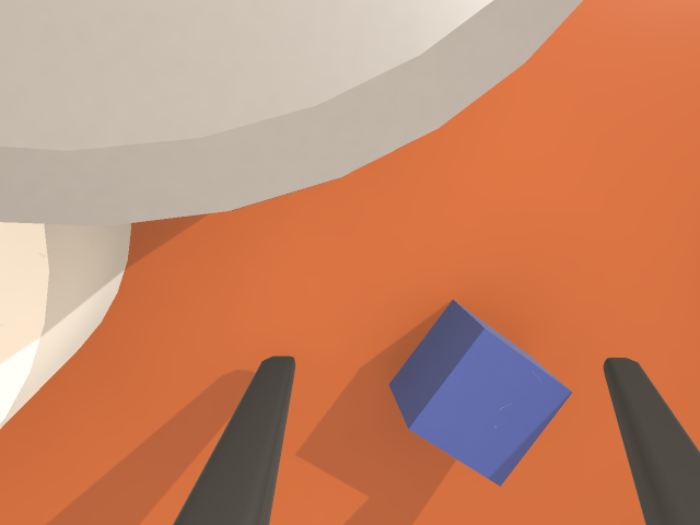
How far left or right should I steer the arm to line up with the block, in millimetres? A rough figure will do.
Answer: Right: 6 millimeters
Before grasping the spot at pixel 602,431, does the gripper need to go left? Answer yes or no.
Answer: No
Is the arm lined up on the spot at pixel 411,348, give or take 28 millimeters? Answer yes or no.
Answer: Yes
